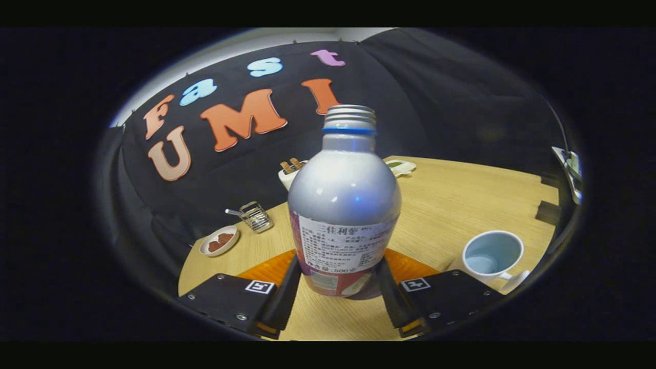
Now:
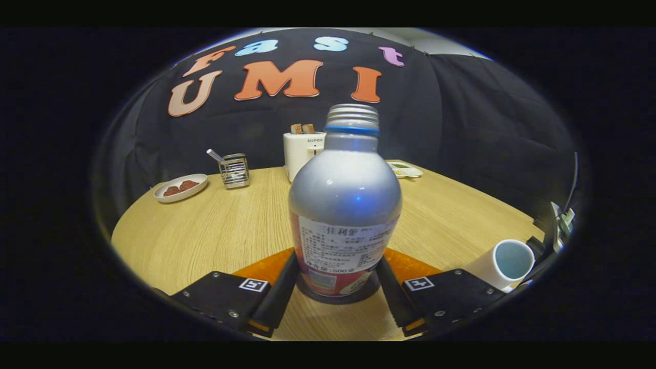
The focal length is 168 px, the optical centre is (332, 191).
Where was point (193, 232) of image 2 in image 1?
hidden
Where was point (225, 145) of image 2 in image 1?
[236, 198]
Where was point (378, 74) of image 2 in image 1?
[328, 81]
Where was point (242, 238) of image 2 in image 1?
hidden
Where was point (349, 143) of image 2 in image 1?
moved
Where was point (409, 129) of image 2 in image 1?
[387, 121]
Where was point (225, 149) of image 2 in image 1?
[238, 202]
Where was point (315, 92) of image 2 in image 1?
[283, 121]
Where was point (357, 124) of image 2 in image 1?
moved
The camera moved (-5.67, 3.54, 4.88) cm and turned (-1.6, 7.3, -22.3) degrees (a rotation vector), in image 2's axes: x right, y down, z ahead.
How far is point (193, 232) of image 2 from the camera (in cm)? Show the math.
Match in image 1: hidden, so can't triangulate
Depth by eye ≈ 20.7 cm
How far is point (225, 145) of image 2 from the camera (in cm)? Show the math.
Match in image 1: (236, 198)
Lens distortion: too large to triangulate
Depth by eye ≈ 50.3 cm
